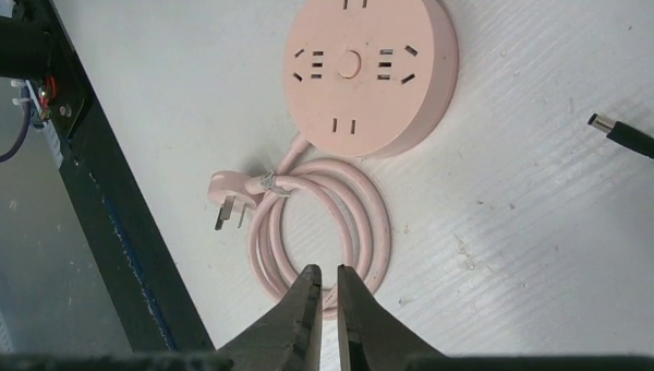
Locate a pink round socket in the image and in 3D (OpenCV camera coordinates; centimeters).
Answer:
(372, 59), at (2.3, -6.4, 24.7)

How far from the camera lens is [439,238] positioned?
258 mm

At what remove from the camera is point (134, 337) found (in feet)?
1.53

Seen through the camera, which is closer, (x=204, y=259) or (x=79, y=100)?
(x=204, y=259)

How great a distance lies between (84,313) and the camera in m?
0.53

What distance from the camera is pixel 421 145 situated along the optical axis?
0.866 feet

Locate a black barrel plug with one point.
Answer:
[629, 138]

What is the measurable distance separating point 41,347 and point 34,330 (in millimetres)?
28

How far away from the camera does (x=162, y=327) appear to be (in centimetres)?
43.5

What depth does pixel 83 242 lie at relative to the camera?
524 mm

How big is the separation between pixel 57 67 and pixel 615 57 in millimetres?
530

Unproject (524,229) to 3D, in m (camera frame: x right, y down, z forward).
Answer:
(0.098, 0.022, 0.230)

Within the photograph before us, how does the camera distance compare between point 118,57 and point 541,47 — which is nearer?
point 541,47

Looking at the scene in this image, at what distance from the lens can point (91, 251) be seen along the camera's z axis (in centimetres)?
51.3

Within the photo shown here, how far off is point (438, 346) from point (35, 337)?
606 millimetres

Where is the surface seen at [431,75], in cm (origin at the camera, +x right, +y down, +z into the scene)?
(5.0, -5.2, 22.7)

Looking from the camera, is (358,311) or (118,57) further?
(118,57)

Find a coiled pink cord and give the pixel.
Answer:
(319, 226)

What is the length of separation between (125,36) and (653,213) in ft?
1.42

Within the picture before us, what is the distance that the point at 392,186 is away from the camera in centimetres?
27.6
